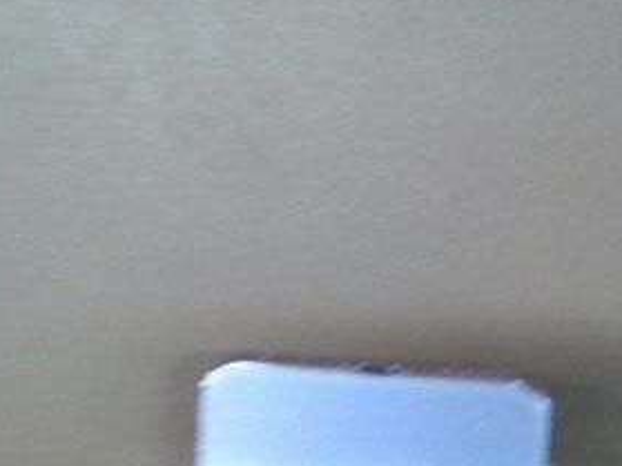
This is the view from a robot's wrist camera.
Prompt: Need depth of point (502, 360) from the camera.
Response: The distance from the camera to point (502, 360) is 192 millimetres.

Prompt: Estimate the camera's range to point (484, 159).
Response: Point (484, 159) lies at roughly 192 millimetres from the camera.

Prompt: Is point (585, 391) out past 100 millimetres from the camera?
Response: Yes

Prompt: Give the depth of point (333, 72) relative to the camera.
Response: The z-distance from the camera to point (333, 72) is 195 millimetres.

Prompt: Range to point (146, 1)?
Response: Point (146, 1) has a depth from the camera of 199 millimetres.

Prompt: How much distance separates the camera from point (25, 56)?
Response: The z-distance from the camera to point (25, 56) is 202 millimetres.

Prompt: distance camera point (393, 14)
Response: In camera coordinates, point (393, 14) has a depth of 193 millimetres.

